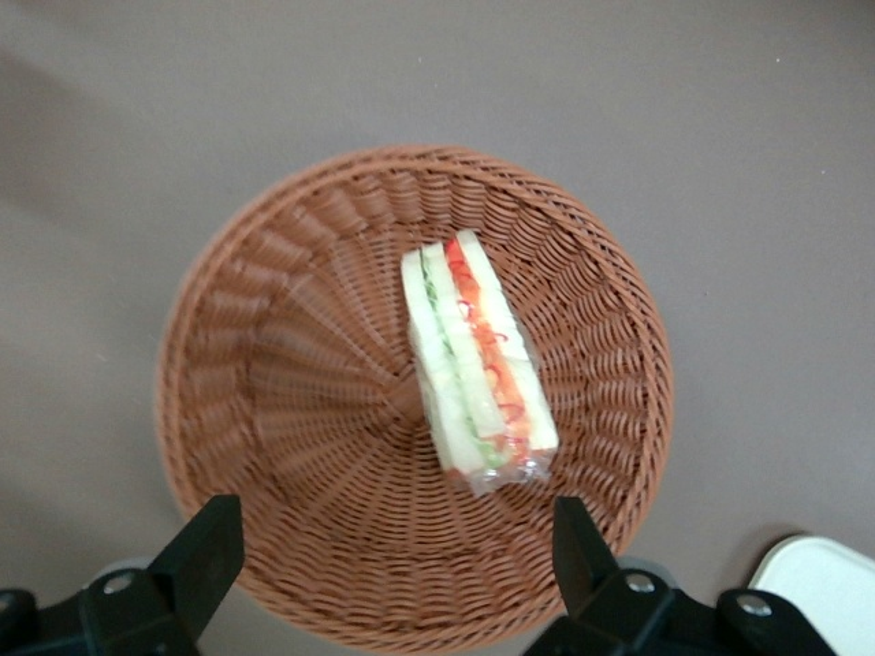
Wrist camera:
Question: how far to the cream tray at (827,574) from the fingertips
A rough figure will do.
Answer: around 36cm

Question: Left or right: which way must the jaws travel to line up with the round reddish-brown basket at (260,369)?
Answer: left

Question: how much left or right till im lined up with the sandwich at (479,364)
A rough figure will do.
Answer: right by 3cm

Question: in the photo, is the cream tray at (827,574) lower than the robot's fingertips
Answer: yes

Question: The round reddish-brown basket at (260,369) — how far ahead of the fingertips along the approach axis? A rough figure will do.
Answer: around 18cm

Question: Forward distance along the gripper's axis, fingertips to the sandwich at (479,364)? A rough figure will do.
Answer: around 9cm

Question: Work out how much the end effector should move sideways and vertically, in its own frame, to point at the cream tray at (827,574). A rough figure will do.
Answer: right by 28cm, then down by 14cm

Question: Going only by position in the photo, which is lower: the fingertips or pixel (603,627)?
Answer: pixel (603,627)

